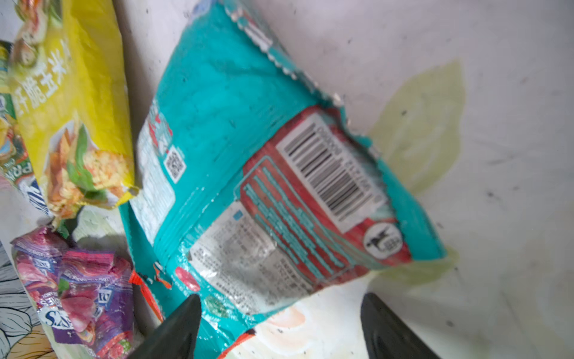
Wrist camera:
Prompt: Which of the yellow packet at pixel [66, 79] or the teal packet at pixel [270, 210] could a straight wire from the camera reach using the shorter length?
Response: The teal packet

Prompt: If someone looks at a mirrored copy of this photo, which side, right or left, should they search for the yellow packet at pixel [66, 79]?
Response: Right

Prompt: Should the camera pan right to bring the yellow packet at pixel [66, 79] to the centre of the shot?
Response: No

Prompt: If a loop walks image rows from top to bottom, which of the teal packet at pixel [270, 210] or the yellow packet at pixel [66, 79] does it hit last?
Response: The teal packet

